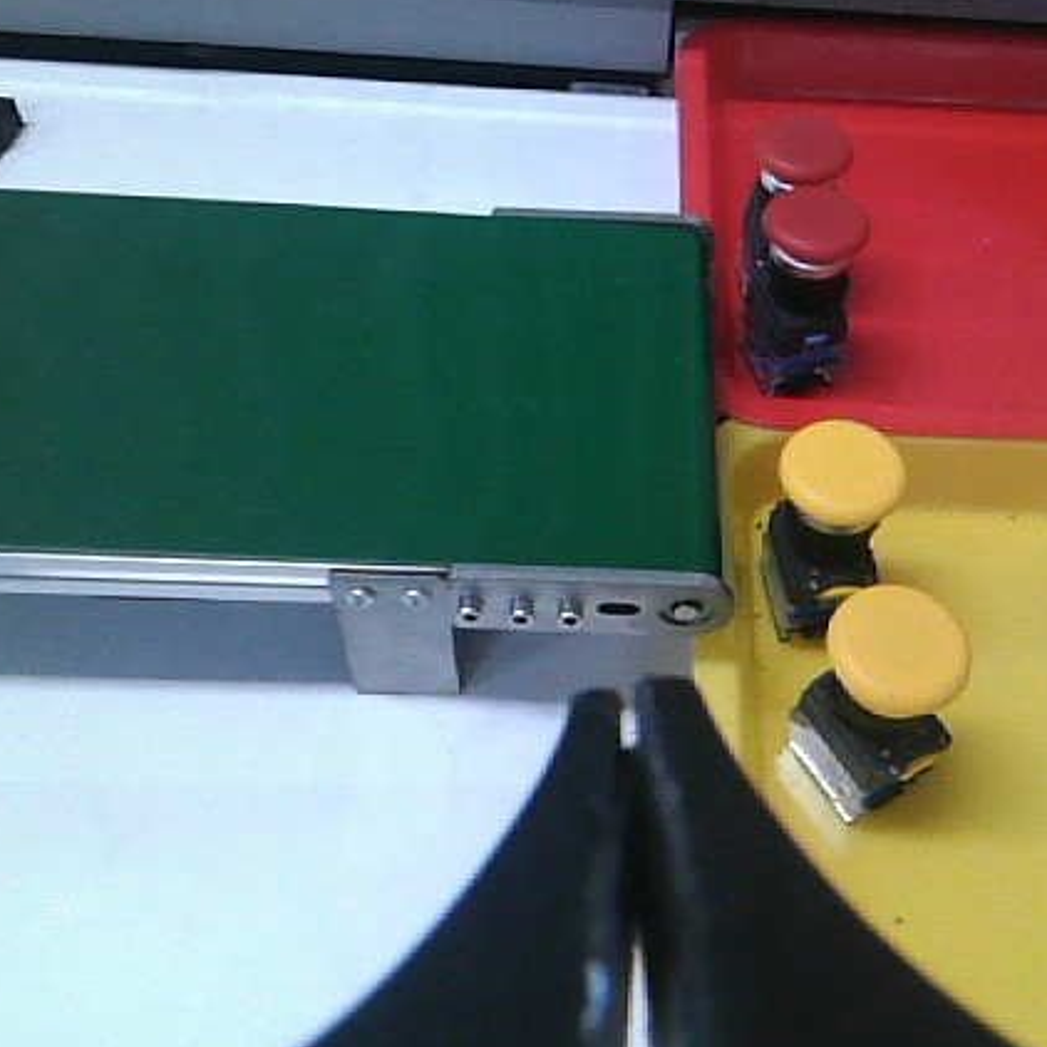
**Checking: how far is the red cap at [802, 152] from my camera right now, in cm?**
Roughly 44.6 centimetres.

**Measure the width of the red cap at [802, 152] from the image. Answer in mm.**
Roughly 35 millimetres.

